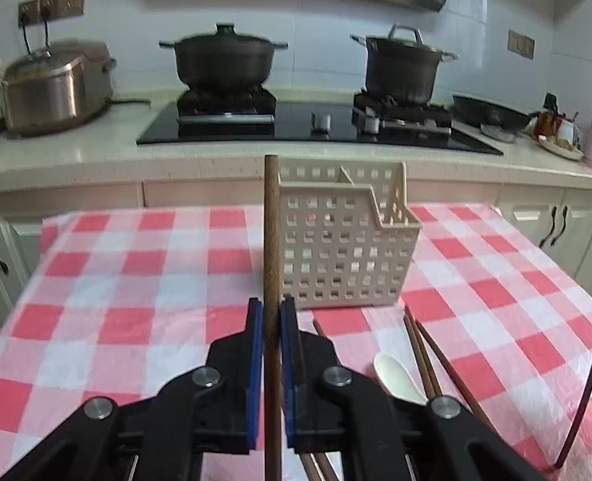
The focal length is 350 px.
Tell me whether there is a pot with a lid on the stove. Yes, there is a lidded pot on the stove.
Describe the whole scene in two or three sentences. A robot gripper holds a thin brown stick upright over a table covered with a red-and-white checked cloth. A perforated basket stands on the table, with more sticks and a white spoon lying in front of it. Behind the table is a kitchen counter with dark pots on a black stove.
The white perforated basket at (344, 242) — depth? About 0.331 meters
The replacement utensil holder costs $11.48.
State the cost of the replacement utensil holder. $11.48
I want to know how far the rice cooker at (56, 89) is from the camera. About 0.574 meters
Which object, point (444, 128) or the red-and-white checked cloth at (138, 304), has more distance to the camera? Point (444, 128)
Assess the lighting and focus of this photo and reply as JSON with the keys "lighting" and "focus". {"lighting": "even indoor light", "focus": "slightly soft"}
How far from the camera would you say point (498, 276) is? About 0.449 meters
